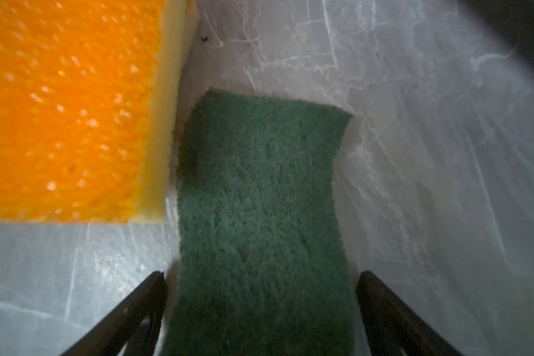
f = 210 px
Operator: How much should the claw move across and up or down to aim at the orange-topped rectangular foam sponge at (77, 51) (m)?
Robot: Left 0.046 metres, then up 0.087 metres.
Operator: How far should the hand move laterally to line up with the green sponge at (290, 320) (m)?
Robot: Right 0.010 metres.
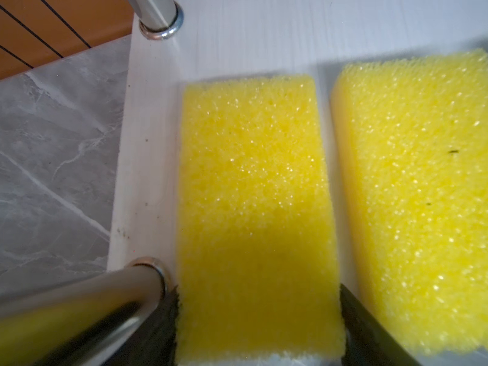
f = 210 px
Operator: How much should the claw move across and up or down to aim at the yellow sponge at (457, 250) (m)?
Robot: Right 0.077 metres, then up 0.029 metres.
